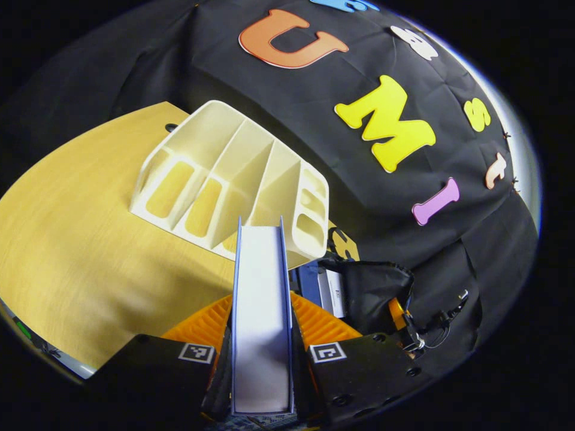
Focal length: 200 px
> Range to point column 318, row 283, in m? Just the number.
0.463
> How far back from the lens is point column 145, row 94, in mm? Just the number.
397
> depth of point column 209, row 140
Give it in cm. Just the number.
34.8
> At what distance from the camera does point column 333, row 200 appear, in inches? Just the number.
29.9
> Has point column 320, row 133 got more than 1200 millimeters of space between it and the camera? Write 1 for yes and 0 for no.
0
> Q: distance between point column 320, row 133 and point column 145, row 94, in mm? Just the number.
658
